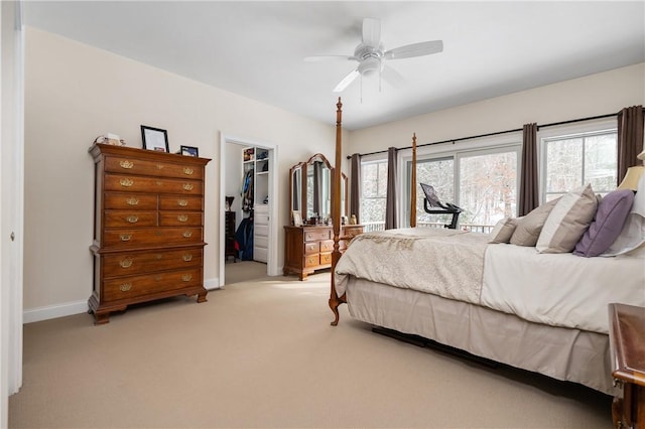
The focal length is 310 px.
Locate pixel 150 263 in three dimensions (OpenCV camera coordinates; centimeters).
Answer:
(-168, 48, 303)

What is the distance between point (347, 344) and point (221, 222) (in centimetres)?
247

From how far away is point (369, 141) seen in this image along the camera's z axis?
574cm

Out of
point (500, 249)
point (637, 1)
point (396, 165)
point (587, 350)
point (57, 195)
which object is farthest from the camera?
point (396, 165)

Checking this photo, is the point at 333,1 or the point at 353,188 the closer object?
the point at 333,1

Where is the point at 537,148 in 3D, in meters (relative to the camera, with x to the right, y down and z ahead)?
(2.69, -0.82, 3.86)

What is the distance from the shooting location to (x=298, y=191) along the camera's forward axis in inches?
198

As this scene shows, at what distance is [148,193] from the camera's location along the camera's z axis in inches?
118

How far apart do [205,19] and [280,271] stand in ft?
11.3

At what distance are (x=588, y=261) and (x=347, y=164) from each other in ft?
15.4

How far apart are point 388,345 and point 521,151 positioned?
3.24 m

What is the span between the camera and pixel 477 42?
288 cm

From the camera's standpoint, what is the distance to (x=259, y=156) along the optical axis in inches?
213

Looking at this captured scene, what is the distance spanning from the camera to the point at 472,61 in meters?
3.24

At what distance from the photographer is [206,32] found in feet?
9.06

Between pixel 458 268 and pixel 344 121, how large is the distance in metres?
3.93

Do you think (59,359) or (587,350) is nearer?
(587,350)

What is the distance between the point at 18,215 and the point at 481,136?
4851 millimetres

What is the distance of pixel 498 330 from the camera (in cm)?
189

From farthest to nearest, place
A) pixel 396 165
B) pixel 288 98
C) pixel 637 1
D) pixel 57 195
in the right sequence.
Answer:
pixel 396 165 → pixel 288 98 → pixel 57 195 → pixel 637 1

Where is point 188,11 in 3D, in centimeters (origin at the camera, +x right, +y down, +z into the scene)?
(-107, -163, 248)

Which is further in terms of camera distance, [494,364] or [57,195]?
[57,195]

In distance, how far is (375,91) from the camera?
4.03 metres
